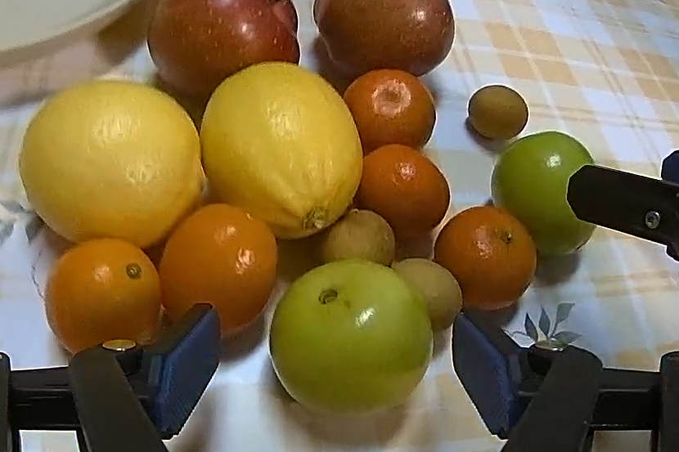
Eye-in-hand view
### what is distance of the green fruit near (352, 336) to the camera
The green fruit near (352, 336) sits about 14.7 centimeters away.

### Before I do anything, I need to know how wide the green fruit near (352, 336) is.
My estimate is 4.3 centimeters.

